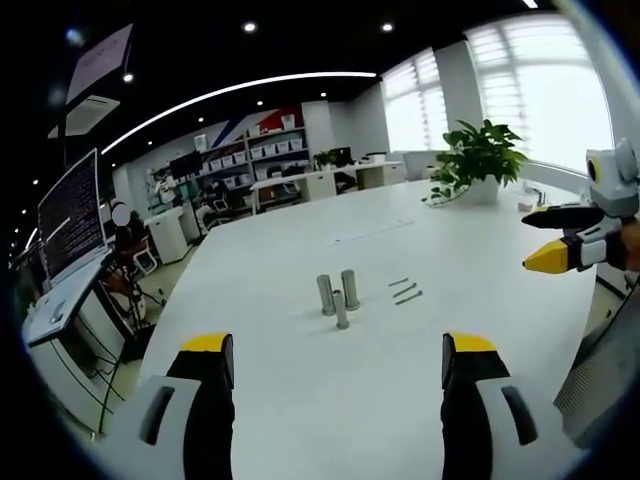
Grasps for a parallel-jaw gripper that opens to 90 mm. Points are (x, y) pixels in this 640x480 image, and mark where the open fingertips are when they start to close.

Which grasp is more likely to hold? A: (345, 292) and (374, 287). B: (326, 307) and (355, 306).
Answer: B

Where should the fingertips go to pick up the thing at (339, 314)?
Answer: [[328, 311], [352, 307]]

